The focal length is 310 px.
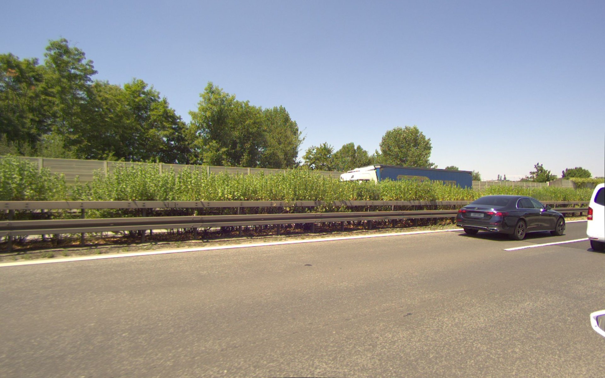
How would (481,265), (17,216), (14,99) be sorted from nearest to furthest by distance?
1. (481,265)
2. (17,216)
3. (14,99)

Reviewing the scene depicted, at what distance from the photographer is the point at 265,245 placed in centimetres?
824

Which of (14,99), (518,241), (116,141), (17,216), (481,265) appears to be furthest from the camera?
(14,99)

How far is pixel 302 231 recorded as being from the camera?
34.6 feet

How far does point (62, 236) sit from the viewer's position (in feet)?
26.4

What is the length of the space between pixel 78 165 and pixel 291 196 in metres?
21.6

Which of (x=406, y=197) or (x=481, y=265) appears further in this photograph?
(x=406, y=197)

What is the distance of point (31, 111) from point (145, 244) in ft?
104

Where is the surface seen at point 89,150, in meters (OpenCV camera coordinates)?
(-21.68, -3.98, 31.24)

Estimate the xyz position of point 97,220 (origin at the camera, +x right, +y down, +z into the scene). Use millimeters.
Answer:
(-4975, 681, 7447)

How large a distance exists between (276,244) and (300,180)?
3235 mm

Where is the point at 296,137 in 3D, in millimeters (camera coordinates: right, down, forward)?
(-1053, -6554, 39212)

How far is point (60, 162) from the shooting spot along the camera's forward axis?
23.4m

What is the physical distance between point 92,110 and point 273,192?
28.8 m

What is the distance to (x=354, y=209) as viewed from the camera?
13.1 meters

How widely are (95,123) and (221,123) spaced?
12.2 m

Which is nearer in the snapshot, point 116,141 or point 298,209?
point 298,209

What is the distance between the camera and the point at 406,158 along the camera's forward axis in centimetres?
5249

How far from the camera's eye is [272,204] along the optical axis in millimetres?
10758

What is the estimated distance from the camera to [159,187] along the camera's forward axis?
341 inches

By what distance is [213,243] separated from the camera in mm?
8274

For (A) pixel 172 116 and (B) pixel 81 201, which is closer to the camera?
(B) pixel 81 201

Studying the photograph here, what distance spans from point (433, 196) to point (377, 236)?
5755 mm
